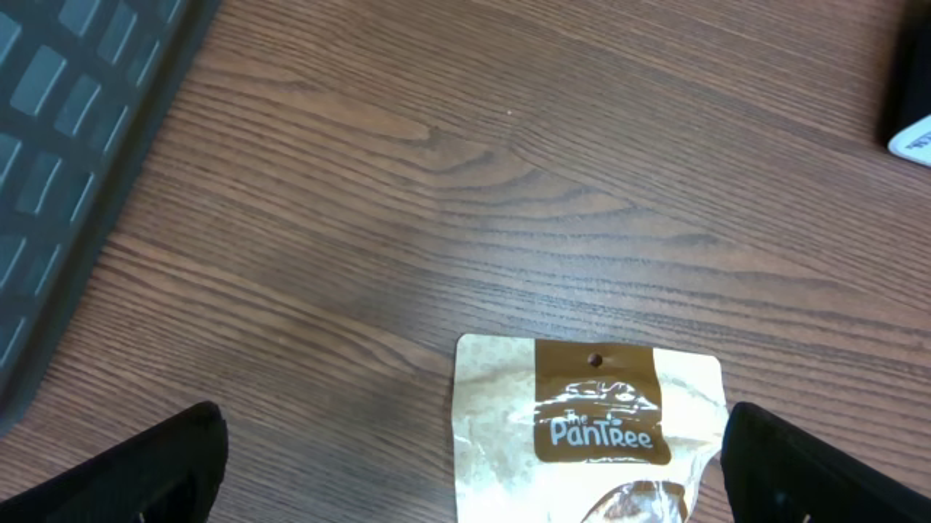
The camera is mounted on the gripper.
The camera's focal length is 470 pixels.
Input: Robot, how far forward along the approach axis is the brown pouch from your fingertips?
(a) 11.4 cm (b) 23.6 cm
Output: (a)
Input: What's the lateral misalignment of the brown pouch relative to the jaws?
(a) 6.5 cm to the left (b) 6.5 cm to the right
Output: (b)
